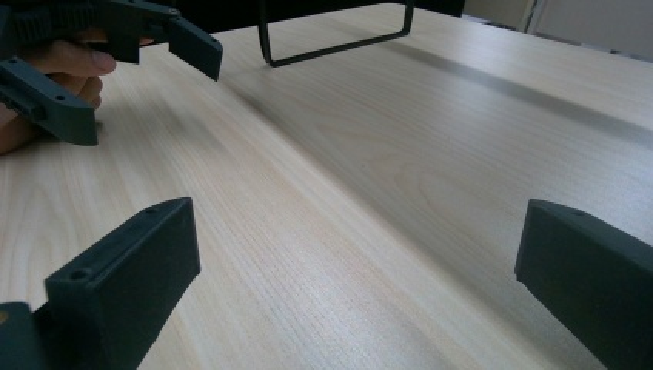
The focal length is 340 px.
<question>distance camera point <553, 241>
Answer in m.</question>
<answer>About 0.082 m.</answer>
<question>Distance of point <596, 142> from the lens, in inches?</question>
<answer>Approximately 10.4 in.</answer>
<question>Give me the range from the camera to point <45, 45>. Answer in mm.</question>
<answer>I'd say 220 mm.</answer>
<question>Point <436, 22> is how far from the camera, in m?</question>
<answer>The depth is 0.531 m.</answer>
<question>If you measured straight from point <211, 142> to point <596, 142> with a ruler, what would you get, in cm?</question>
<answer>Roughly 30.5 cm in a straight line.</answer>
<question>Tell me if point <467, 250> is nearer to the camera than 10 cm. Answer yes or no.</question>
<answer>no</answer>
